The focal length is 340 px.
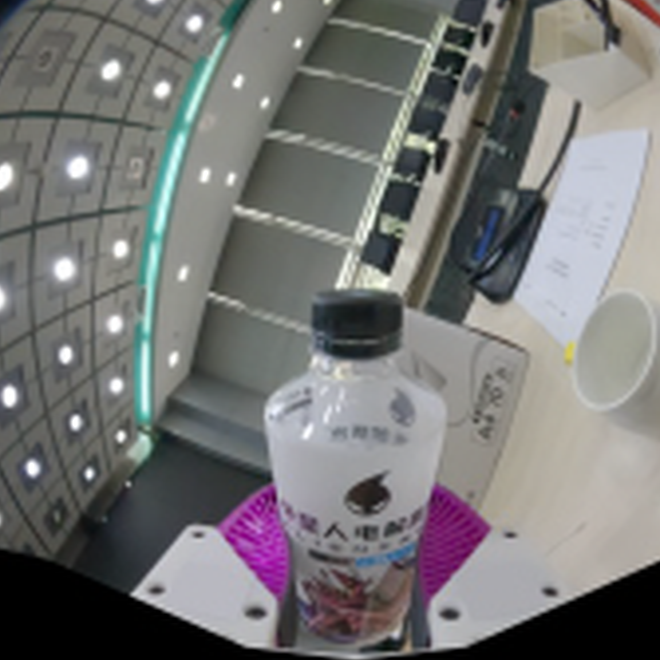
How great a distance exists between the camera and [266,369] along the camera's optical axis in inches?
214.05

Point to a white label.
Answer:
[361,507]

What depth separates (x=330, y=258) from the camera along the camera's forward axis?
5034 mm

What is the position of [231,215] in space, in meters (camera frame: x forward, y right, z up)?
(4.919, -1.522, 1.746)

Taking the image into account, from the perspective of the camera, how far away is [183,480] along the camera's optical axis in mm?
3847

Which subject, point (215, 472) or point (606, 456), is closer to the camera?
point (606, 456)

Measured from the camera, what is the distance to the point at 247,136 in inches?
164.23

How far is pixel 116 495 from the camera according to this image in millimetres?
3216

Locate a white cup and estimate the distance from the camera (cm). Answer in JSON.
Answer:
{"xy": [638, 353], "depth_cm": 17.8}

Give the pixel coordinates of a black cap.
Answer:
(361, 318)

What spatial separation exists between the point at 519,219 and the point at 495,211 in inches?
2.52

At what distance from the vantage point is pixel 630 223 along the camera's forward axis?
9.43 inches

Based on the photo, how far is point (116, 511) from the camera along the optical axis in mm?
3063

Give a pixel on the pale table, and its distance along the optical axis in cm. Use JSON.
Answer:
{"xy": [618, 499], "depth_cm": 16.9}

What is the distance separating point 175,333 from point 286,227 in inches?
87.49

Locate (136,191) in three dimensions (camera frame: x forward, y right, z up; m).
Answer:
(2.540, -1.750, 1.243)

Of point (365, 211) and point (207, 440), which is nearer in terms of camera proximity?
point (207, 440)

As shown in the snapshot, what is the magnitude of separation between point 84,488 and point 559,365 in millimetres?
4179

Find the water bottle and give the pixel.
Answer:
[357,460]

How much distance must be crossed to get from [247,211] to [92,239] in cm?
306.1

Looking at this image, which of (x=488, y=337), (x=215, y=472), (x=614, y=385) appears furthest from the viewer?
(x=215, y=472)

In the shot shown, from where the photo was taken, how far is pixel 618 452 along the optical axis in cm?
19.2
